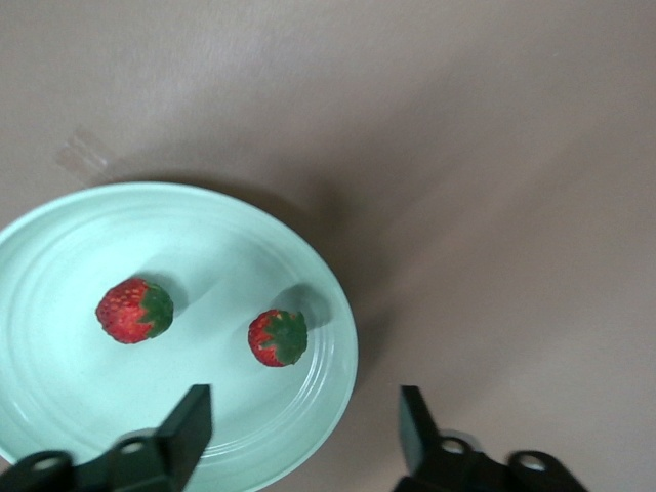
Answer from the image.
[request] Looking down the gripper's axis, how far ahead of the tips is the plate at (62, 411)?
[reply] 5.2cm
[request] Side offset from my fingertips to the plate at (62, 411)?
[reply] left 14.0cm
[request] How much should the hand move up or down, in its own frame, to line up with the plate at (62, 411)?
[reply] down 3.2cm
